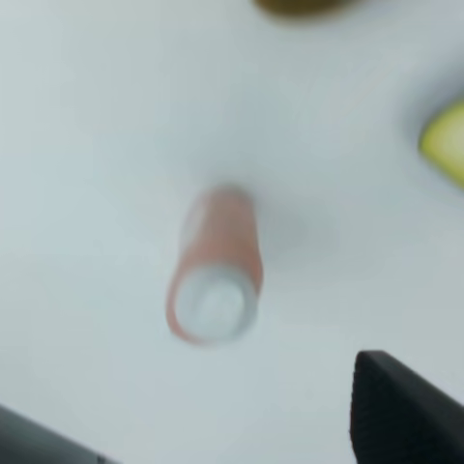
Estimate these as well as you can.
If the robot picked up the halved avocado seen at (449, 141), it would carry it to the upright pink bottle seen at (217, 266) by moving it to the left in the frame.
The way the upright pink bottle seen at (217, 266) must go, vertically in the frame, to land at the halved avocado seen at (449, 141) is up.
